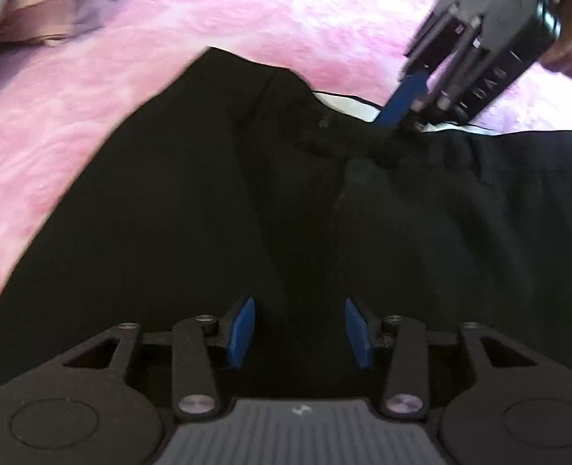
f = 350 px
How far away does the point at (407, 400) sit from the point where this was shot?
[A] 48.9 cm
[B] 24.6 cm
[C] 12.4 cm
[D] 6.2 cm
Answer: D
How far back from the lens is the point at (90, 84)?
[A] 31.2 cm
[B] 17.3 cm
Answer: A
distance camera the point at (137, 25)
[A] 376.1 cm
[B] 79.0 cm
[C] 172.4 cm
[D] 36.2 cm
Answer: D
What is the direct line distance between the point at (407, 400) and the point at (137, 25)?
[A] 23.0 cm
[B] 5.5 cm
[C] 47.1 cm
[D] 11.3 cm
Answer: C
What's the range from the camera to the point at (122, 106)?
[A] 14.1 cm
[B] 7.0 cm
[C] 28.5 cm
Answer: C
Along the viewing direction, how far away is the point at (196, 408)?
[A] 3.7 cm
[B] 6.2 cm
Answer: B
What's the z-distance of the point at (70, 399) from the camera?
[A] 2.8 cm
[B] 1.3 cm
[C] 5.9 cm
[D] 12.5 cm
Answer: C
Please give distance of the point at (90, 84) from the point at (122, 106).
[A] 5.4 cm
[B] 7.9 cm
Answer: B
